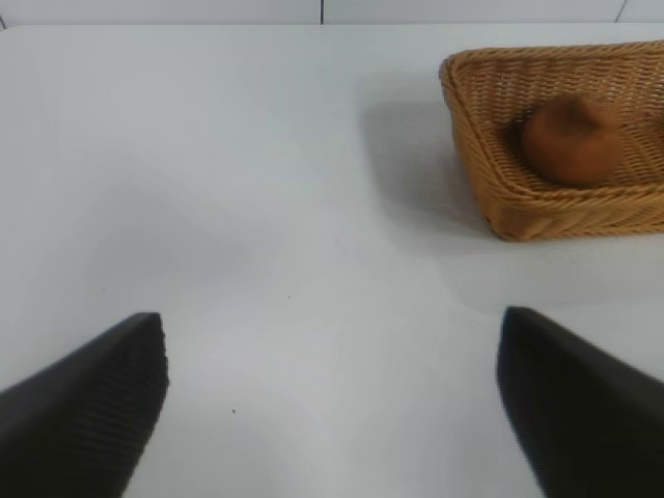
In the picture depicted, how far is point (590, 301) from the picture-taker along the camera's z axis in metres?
0.433

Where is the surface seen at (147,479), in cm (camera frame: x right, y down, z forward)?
(-11.7, 15.2, 34.1)

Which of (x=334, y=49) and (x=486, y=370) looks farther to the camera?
(x=334, y=49)

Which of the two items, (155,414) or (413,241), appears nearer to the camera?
(155,414)

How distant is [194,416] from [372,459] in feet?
0.396

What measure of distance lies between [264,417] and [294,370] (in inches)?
1.48

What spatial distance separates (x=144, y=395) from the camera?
0.113 metres

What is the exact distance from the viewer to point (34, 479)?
7.4cm

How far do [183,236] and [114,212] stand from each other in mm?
66

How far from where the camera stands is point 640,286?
17.46 inches

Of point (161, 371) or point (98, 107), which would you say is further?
point (98, 107)

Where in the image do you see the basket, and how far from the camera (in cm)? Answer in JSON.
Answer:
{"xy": [489, 155], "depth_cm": 42.5}

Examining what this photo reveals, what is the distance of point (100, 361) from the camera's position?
0.096 meters

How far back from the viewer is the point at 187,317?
406mm

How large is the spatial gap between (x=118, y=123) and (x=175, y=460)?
33.6 centimetres

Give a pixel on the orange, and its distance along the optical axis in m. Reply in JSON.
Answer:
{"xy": [572, 140], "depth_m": 0.481}

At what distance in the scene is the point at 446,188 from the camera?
19.84 inches

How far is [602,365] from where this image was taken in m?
0.093

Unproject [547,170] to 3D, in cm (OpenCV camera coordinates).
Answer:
(19.2, -5.8, 50.0)
